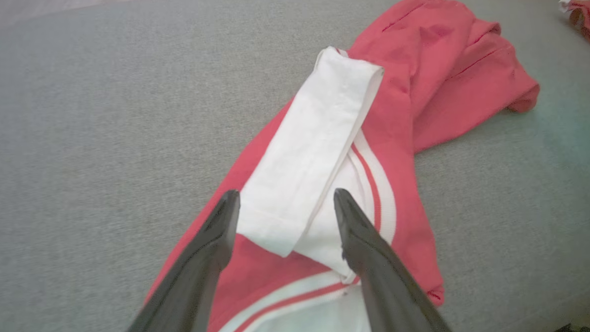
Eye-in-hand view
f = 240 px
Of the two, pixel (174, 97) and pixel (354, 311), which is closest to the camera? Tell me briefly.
Going with pixel (354, 311).

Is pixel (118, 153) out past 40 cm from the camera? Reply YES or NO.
NO

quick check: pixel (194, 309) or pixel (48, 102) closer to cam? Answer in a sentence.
The nearer one is pixel (194, 309).

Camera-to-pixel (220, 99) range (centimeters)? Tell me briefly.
About 21 cm.

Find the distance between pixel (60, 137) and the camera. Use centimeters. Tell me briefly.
Roughly 19 cm.

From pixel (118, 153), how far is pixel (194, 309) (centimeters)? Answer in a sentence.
It's about 17 cm.

